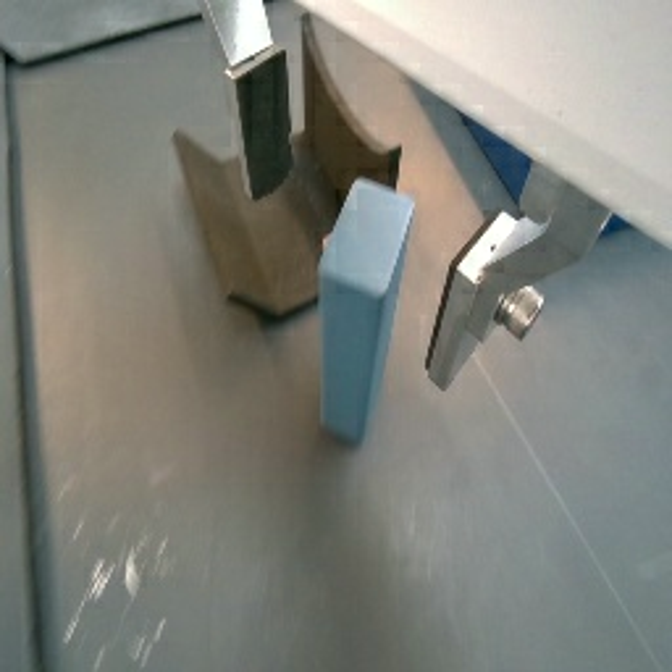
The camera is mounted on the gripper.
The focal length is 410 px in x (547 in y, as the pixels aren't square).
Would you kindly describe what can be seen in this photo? A light blue rectangular block stands between two gripper fingers above a smooth grey surface. Behind it is a brown, angular object with curved edges, and part of something dark blue shows at the right.
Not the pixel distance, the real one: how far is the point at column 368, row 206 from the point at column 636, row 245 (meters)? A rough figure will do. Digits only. 0.24
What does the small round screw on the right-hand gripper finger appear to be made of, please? Shiny metal
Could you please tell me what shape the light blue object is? It is a long rectangular block with slightly rounded edges.
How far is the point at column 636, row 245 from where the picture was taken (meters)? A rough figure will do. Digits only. 0.29
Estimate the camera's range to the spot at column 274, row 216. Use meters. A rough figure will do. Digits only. 0.29
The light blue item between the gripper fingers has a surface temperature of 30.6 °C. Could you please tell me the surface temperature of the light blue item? The surface temperature of the light blue item is 30.6 °C.
